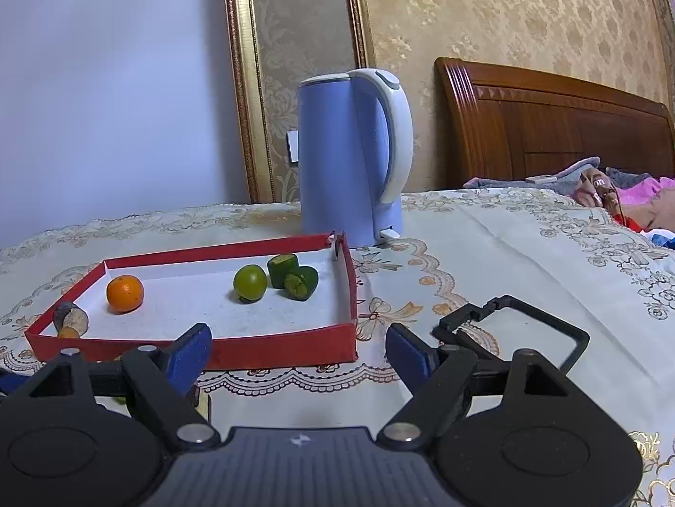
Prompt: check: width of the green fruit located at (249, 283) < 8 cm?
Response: Yes.

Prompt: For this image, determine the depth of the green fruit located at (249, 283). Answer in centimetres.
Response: 34.5 cm.

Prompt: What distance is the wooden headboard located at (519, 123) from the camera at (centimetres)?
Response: 97.5 cm.

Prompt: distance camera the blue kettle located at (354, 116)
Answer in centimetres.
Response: 42.0 cm.

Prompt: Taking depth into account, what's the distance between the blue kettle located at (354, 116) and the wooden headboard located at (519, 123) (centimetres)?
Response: 91.1 cm.

